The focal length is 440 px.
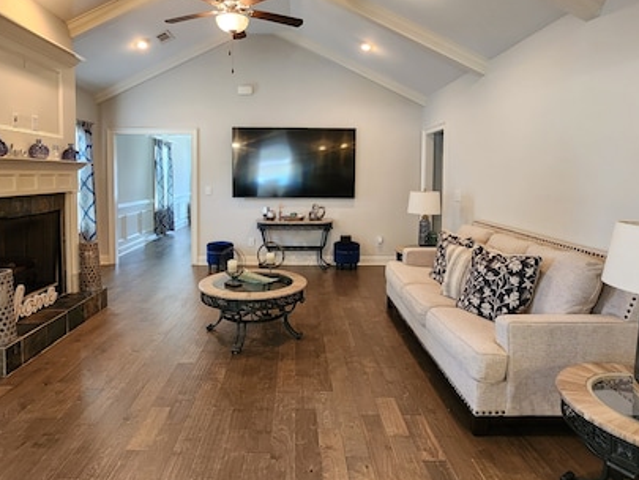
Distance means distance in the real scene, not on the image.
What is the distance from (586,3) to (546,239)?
1643mm

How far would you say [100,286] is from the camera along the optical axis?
457 centimetres

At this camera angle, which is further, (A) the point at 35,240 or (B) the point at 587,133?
(A) the point at 35,240

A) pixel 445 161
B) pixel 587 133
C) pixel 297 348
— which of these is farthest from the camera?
pixel 445 161

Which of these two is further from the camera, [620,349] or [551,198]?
[551,198]

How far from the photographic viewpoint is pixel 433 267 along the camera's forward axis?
4.22m

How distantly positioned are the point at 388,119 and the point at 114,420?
5511 millimetres

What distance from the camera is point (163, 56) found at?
5902 mm

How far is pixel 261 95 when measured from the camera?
6.47 m

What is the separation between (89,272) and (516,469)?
159 inches

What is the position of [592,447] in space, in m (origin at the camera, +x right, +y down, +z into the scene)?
(1.02, 0.76, 1.81)

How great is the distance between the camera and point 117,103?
20.9 feet

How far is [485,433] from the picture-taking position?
2.58m

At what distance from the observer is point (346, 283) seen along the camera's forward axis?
231 inches

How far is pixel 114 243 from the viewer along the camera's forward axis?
6.73 m

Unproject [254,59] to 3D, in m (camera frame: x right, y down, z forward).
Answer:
(-0.99, -2.76, 6.37)

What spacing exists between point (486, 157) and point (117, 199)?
5.52 meters

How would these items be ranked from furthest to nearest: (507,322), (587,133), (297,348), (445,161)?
(445,161) → (297,348) → (587,133) → (507,322)

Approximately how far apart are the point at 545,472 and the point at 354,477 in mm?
922

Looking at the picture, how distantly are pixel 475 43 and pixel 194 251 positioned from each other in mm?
4776

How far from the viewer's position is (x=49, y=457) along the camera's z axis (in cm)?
225

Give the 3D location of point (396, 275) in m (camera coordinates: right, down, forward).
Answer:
(0.71, 0.31, 4.20)
